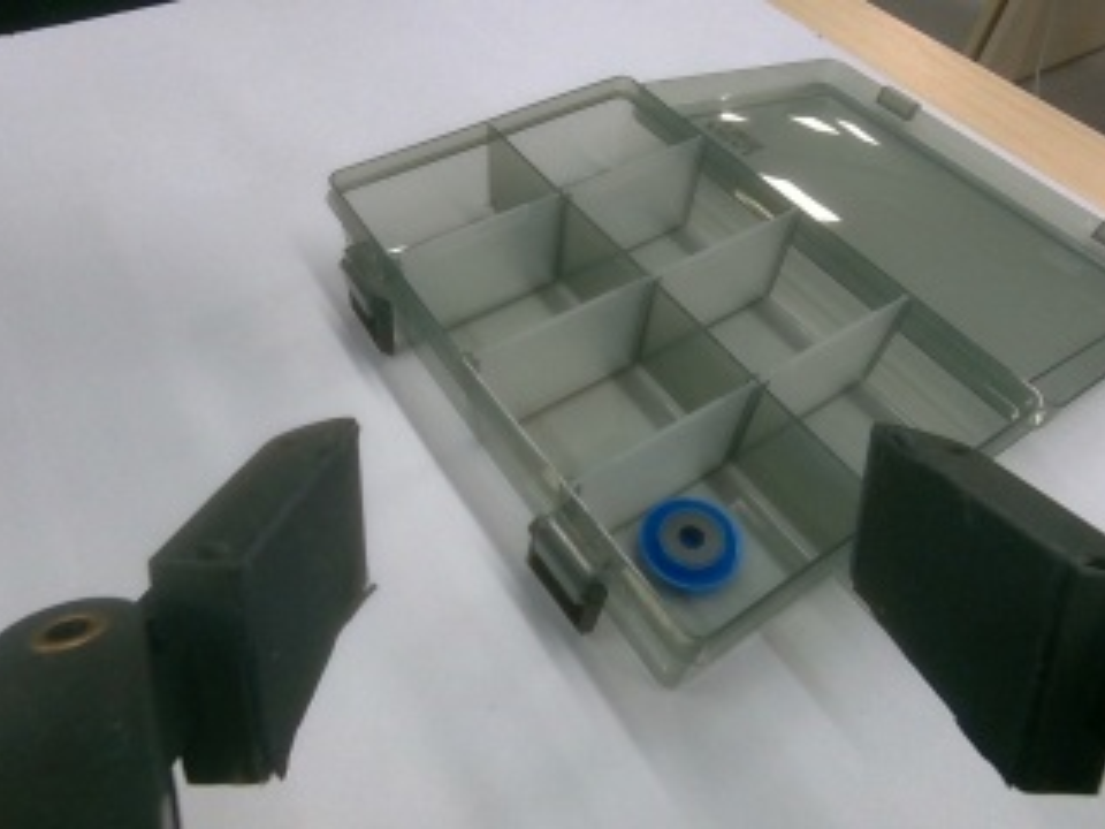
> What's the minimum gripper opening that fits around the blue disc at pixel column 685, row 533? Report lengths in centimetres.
2.7
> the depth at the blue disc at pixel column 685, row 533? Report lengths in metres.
0.217
